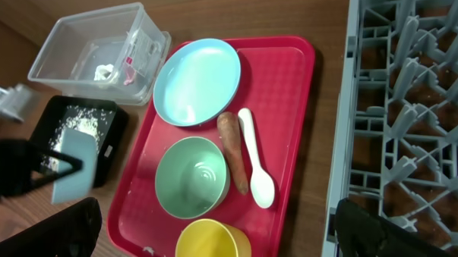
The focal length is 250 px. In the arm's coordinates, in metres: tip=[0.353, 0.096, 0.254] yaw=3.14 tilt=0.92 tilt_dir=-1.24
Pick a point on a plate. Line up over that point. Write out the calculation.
Plate: at (199, 76)
Going straight down, the gripper lands at: (299, 224)
Offset right in the image ≈ -0.155 m
Offset up in the image ≈ 0.268 m
Image right, in the arm's axes = (cos(yaw), sin(yaw)) = (cos(3.14), sin(3.14)) = (-1.000, 0.002)
Image up, in the arm's axes = (-sin(yaw), cos(yaw)) = (-0.002, -1.000)
Move = offset right × image right + offset up × image up = -0.155 × (-1.000, 0.002) + 0.268 × (-0.002, -1.000) = (0.154, -0.268) m
Goal = tip + move = (0.353, 0.096) + (0.154, -0.268) = (0.507, -0.172) m
Length of the move = √(0.154² + (-0.268)²) = 0.309 m
Lined up already (within 0.02 m)? 0.309 ≥ 0.02, so no
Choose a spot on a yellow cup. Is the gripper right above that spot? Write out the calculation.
Yellow cup: at (210, 239)
Going straight down, the gripper lands at: (299, 224)
Offset right in the image ≈ -0.111 m
Offset up in the image ≈ -0.017 m
Image right, in the arm's axes = (cos(yaw), sin(yaw)) = (cos(3.14), sin(3.14)) = (-1.000, 0.002)
Image up, in the arm's axes = (-sin(yaw), cos(yaw)) = (-0.002, -1.000)
Move = offset right × image right + offset up × image up = -0.111 × (-1.000, 0.002) + (-0.017) × (-0.002, -1.000) = (0.111, 0.017) m
Goal = tip + move = (0.353, 0.096) + (0.111, 0.017) = (0.464, 0.113) m
Length of the move = √(0.111² + 0.017²) = 0.112 m
Lined up (within 0.02 m)? 0.112 ≥ 0.02, so no
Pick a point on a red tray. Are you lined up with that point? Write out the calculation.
Red tray: at (276, 57)
Going straight down, the gripper lands at: (299, 224)
Offset right in the image ≈ -0.004 m
Offset up in the image ≈ 0.266 m
Image right, in the arm's axes = (cos(yaw), sin(yaw)) = (cos(3.14), sin(3.14)) = (-1.000, 0.002)
Image up, in the arm's axes = (-sin(yaw), cos(yaw)) = (-0.002, -1.000)
Move = offset right × image right + offset up × image up = -0.004 × (-1.000, 0.002) + 0.266 × (-0.002, -1.000) = (0.003, -0.266) m
Goal = tip + move = (0.353, 0.096) + (0.003, -0.266) = (0.356, -0.170) m
Length of the move = √(0.003² + (-0.266)²) = 0.266 m
Lined up (within 0.02 m)? 0.266 ≥ 0.02, so no
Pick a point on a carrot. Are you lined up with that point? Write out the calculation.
Carrot: at (228, 121)
Going straight down, the gripper lands at: (299, 224)
Offset right in the image ≈ -0.085 m
Offset up in the image ≈ 0.148 m
Image right, in the arm's axes = (cos(yaw), sin(yaw)) = (cos(3.14), sin(3.14)) = (-1.000, 0.002)
Image up, in the arm's axes = (-sin(yaw), cos(yaw)) = (-0.002, -1.000)
Move = offset right × image right + offset up × image up = -0.085 × (-1.000, 0.002) + 0.148 × (-0.002, -1.000) = (0.085, -0.148) m
Goal = tip + move = (0.353, 0.096) + (0.085, -0.148) = (0.438, -0.052) m
Length of the move = √(0.085² + (-0.148)²) = 0.171 m
Lined up (within 0.02 m)? 0.171 ≥ 0.02, so no
